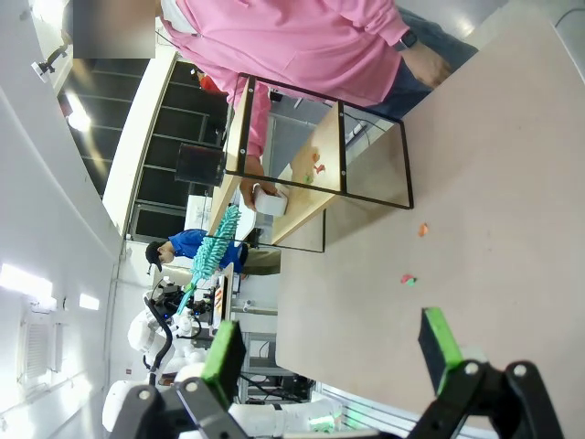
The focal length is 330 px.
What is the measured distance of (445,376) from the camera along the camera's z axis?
0.091m

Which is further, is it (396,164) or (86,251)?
(86,251)

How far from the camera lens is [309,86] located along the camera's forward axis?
71.4 centimetres

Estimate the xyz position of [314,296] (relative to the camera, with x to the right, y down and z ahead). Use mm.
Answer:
(81, 195, 954)

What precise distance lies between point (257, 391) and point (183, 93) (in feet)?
15.959

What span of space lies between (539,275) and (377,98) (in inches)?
21.94

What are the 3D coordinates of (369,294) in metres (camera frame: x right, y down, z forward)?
(0.177, 0.138, 0.692)

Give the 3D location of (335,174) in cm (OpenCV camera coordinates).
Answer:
(8.2, -9.3, 55.2)

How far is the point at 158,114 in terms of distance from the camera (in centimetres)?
514.2

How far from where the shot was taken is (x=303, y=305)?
101.1cm

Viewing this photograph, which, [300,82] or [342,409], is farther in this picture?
[342,409]

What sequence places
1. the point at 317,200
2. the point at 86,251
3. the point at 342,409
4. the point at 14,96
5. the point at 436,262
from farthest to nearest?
the point at 86,251
the point at 14,96
the point at 342,409
the point at 317,200
the point at 436,262

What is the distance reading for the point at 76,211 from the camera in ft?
9.498

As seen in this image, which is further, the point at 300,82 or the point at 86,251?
the point at 86,251

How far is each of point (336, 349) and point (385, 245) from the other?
29.6cm

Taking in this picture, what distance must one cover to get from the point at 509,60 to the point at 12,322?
2961 mm

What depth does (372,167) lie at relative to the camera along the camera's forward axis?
756mm

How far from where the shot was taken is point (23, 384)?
1.904 metres

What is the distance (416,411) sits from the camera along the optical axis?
48.1cm

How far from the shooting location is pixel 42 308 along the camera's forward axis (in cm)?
234.5

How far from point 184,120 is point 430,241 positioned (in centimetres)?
540.9

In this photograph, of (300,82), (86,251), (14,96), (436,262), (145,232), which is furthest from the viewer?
(145,232)

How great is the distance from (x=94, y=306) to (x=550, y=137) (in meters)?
4.715
